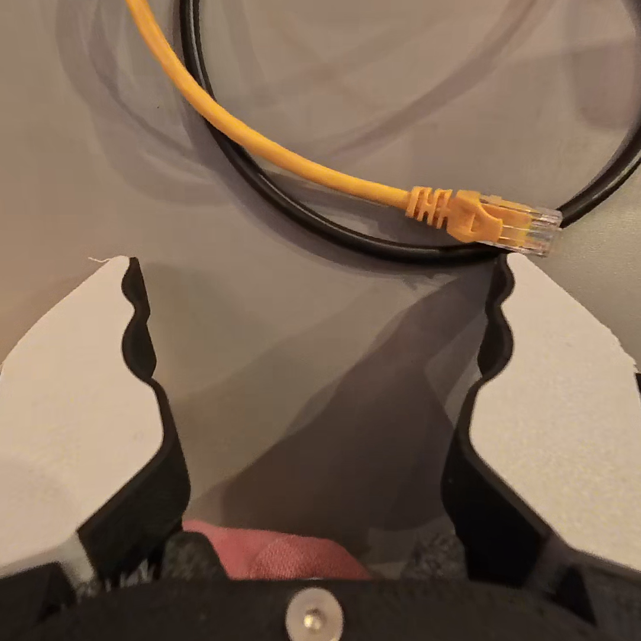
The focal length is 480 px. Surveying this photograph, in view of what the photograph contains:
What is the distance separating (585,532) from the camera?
0.205ft

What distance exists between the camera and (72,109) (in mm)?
146

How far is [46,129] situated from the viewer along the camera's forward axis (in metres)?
0.146

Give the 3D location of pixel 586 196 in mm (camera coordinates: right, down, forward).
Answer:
(76, -36, 134)

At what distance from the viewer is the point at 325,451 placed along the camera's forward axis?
140 millimetres

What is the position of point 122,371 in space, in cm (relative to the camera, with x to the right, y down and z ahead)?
(-3.5, 0.8, 8.6)

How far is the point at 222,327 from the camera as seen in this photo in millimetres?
142

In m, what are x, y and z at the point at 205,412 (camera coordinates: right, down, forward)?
(-0.034, 0.026, 0.141)

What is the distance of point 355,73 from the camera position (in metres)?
0.144

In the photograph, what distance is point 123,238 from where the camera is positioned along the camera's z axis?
144 mm

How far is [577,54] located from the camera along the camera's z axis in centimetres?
14.2

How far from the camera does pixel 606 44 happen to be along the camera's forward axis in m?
0.142
